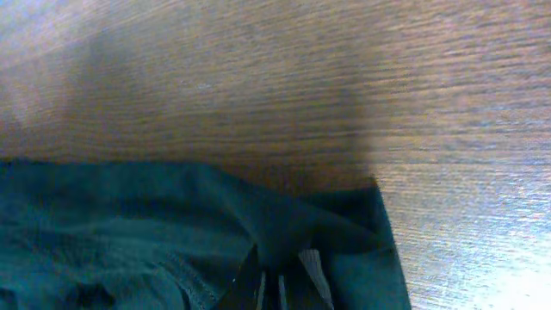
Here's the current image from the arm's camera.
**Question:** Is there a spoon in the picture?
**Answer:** No, there is no spoon in view.

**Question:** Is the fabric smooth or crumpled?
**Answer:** Crumpled, with folds

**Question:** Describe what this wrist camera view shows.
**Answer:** A dark teal cloth lies across the lower left of a brown wood-grain surface. Dark gripper tips are at the bottom edge, right against the fabric. The surface looks brighter toward the lower right corner.

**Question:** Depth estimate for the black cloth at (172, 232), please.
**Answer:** 19.1 centimetres.

